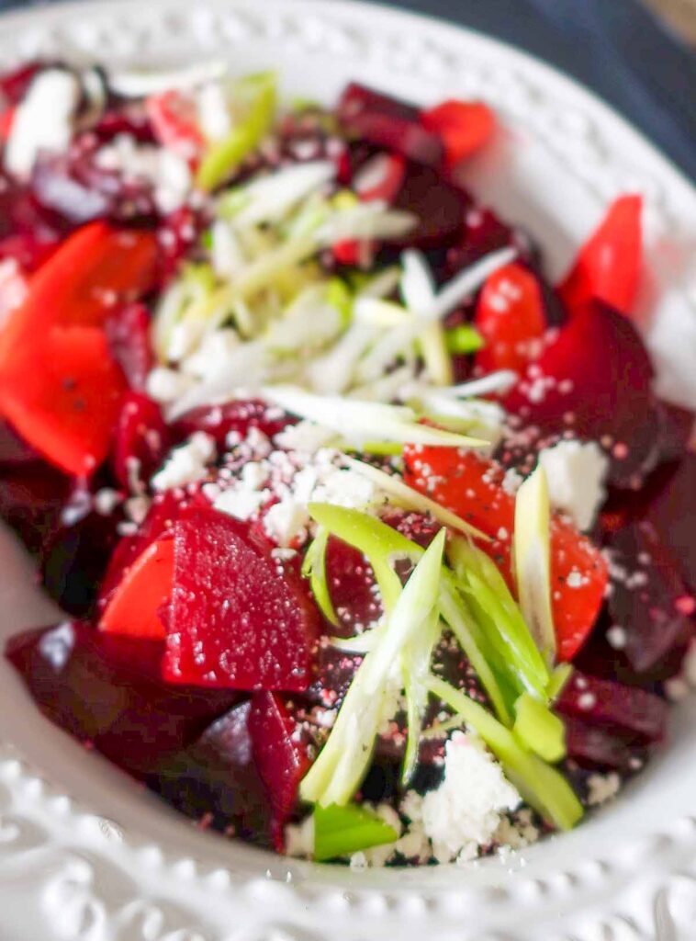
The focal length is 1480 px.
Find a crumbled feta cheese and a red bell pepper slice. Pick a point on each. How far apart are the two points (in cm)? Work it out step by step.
Crumbled feta cheese: at (466, 799), depth ≈ 23.2 cm
Red bell pepper slice: at (498, 521), depth ≈ 25.3 cm
Offset in the image plane ≈ 4.4 cm
Depth offset = 25.3 - 23.2 = 2.1 cm
Distance = √(offset in the image plane² + depth offset²) = √(4.4² + 2.1²) = 4.9 cm
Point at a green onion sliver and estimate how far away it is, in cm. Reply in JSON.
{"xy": [374, 690], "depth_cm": 23.4}
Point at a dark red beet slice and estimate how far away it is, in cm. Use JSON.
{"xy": [594, 391], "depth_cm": 28.7}
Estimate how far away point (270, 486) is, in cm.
25.9
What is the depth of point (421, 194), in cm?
32.6
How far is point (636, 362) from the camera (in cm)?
29.3
